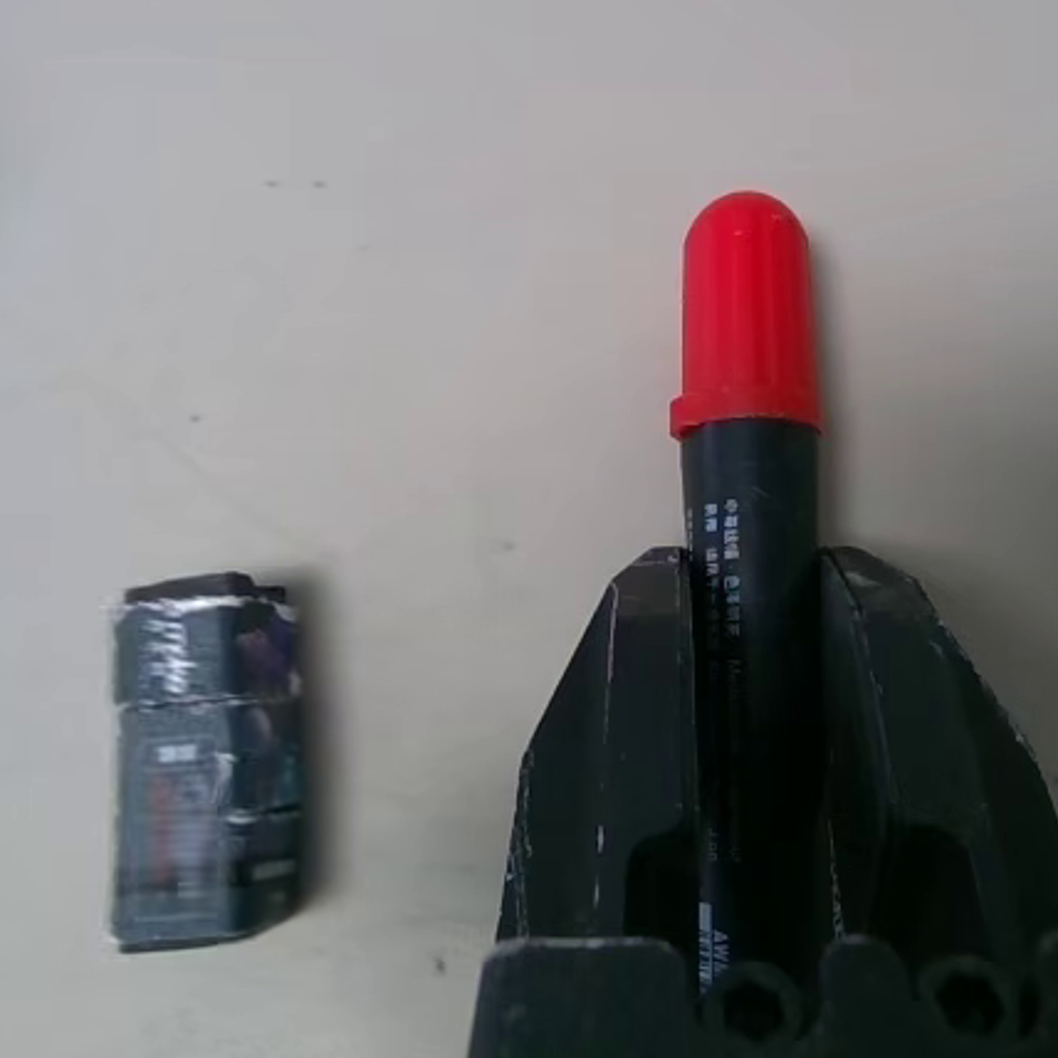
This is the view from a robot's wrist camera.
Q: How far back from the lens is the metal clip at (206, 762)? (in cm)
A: 11.3cm
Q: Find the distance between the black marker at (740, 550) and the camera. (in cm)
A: 11.5cm
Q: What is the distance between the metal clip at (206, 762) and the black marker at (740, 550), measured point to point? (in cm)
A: 6.7cm
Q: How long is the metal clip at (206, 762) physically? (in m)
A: 0.043m
